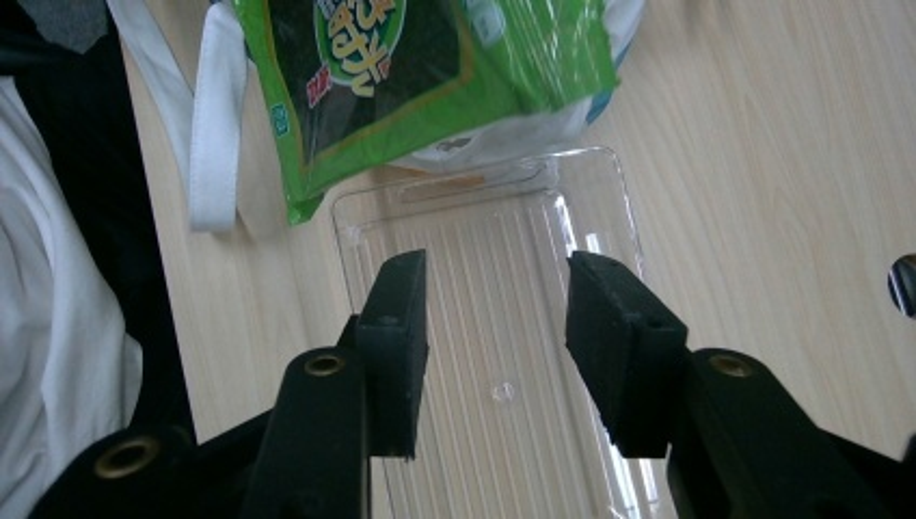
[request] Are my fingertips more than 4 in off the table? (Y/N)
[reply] Y
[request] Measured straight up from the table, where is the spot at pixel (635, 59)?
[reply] Its height is 0.0 in.
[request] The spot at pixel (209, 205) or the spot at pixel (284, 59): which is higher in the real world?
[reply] The spot at pixel (284, 59) is higher.
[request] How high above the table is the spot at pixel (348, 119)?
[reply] It's 6.1 in up.
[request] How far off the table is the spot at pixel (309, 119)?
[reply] It's 5.4 in up.
